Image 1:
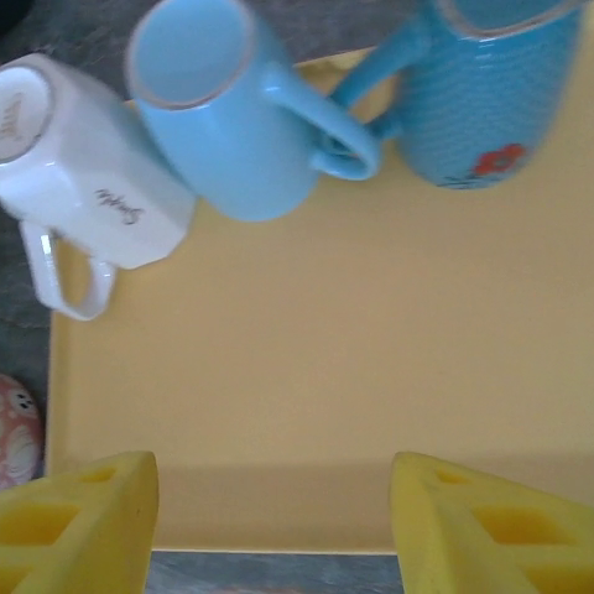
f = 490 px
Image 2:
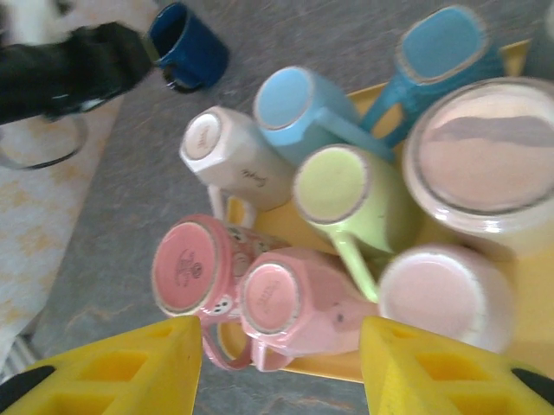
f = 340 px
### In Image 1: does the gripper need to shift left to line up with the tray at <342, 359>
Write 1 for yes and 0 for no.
0

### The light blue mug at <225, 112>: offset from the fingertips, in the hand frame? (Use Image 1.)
Left by 20 mm, up by 53 mm, forward by 139 mm.

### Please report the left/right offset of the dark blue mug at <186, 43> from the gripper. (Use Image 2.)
Left by 121 mm.

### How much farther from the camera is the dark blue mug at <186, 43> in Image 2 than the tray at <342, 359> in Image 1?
170 mm.

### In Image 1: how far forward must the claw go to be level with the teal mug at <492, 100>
Around 137 mm.

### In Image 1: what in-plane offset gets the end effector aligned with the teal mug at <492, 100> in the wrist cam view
Right by 87 mm, up by 58 mm.

